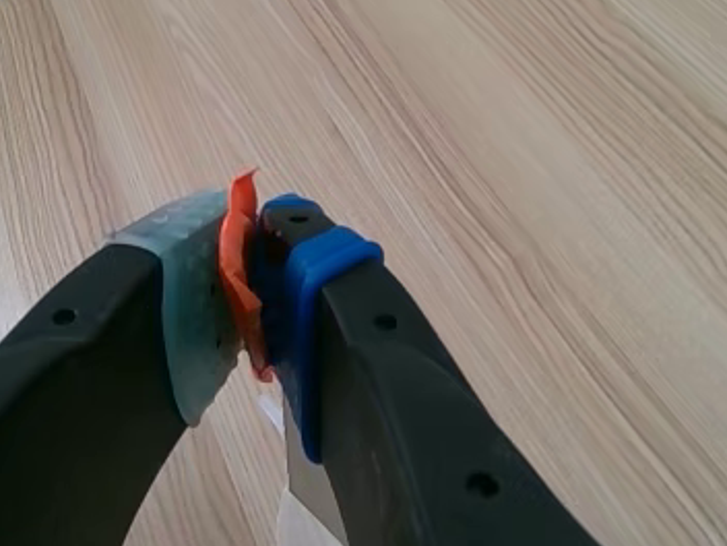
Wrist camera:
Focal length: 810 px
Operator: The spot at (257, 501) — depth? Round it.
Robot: The depth is 41 cm.
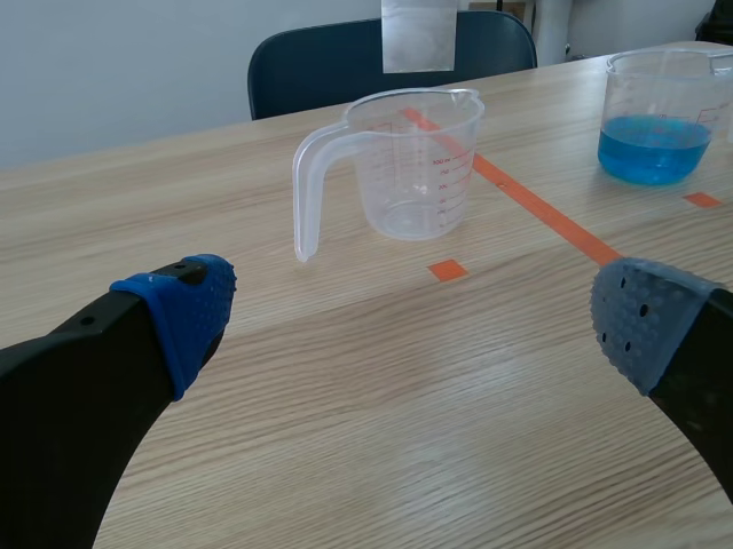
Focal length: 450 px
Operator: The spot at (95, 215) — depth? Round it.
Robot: The depth is 41 cm.
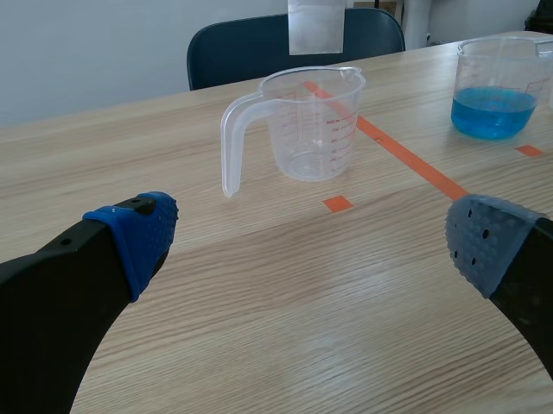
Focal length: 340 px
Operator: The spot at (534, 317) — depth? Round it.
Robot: The depth is 8 cm.
